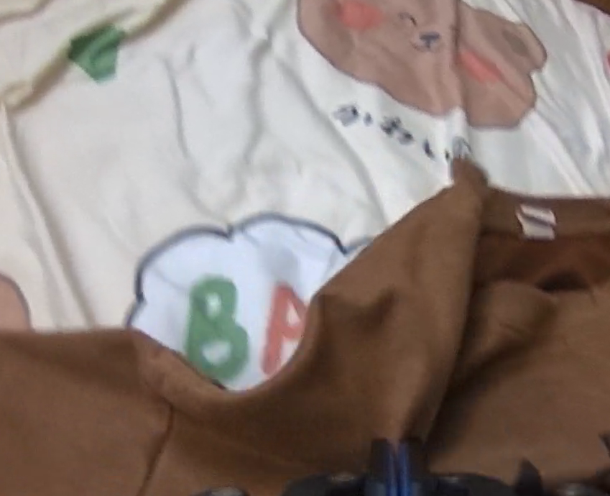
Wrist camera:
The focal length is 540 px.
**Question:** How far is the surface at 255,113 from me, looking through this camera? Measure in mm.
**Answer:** 308 mm

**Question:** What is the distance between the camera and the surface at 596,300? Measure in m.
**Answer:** 0.253 m

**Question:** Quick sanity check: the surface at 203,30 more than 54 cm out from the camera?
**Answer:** no

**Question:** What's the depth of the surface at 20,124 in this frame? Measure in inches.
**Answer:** 11.0 in

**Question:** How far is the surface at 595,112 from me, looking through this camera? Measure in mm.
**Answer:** 391 mm

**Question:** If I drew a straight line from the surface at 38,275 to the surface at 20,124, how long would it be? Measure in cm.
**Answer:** 10.7 cm

